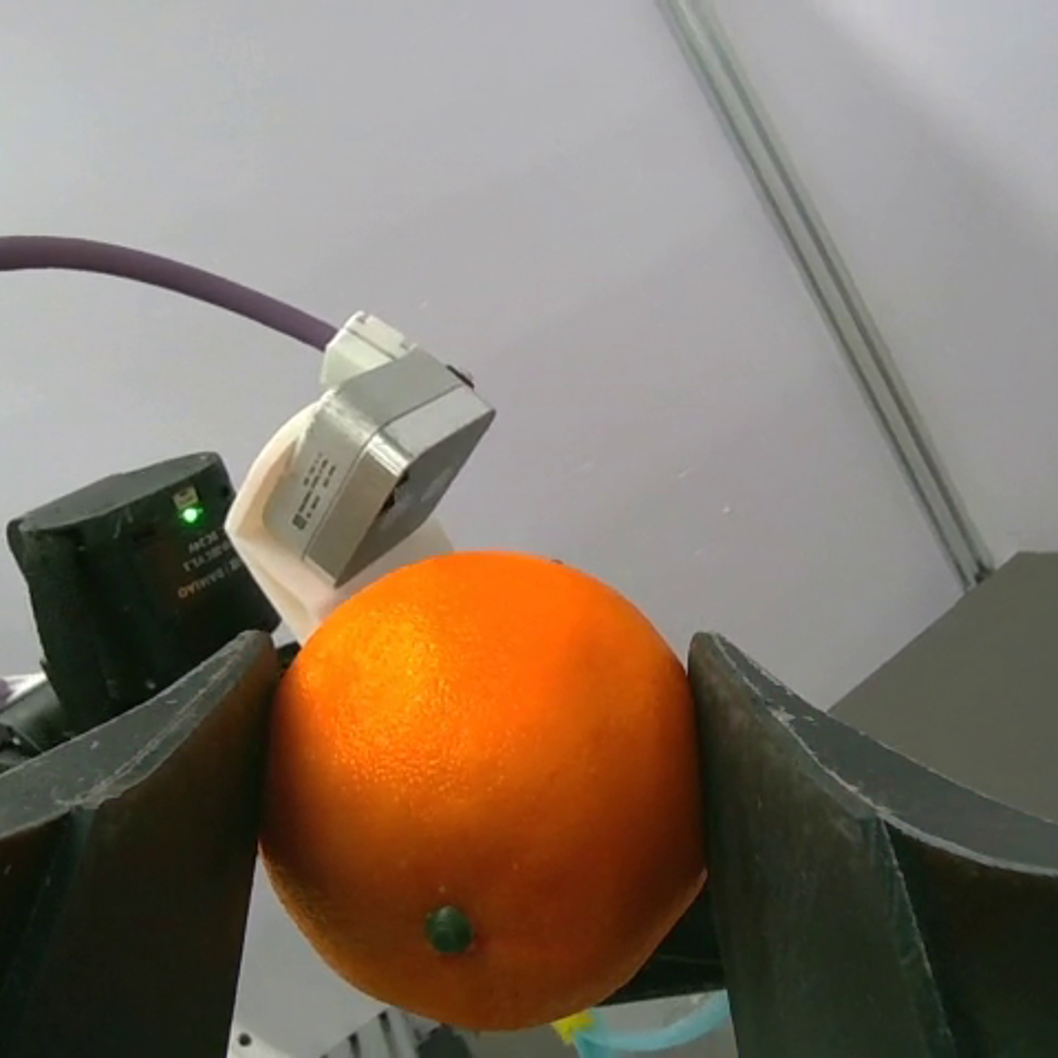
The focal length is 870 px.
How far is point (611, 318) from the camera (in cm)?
82.7
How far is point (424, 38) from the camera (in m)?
0.779
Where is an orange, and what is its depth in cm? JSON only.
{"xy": [481, 843], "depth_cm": 11.5}
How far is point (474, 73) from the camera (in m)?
0.792
